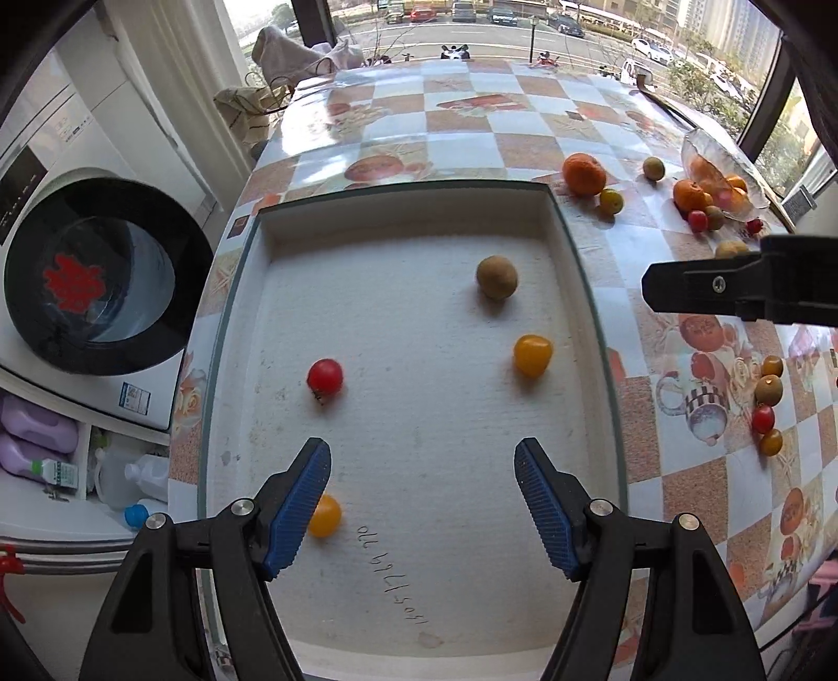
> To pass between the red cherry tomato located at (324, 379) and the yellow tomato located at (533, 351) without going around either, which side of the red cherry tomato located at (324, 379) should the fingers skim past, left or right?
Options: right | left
right
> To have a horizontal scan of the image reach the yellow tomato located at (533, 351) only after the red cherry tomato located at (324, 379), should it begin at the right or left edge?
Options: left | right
left
